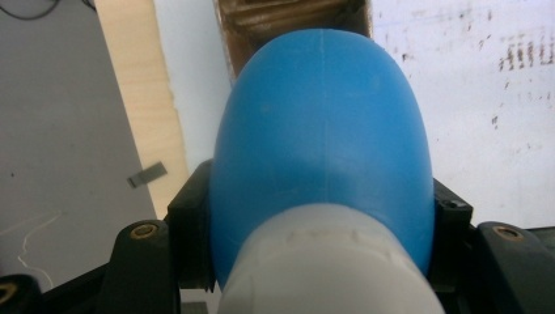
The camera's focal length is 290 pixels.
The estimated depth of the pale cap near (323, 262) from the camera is 2.1 in.
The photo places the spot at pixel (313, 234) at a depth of 2.3 in.
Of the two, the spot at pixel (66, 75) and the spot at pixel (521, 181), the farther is the spot at pixel (66, 75).
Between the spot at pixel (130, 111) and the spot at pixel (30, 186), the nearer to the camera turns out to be the spot at pixel (130, 111).
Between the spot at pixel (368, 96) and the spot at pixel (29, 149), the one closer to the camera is the spot at pixel (368, 96).
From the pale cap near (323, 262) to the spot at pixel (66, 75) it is 53.1 in.
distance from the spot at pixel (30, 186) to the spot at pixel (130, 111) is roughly 46.5 in
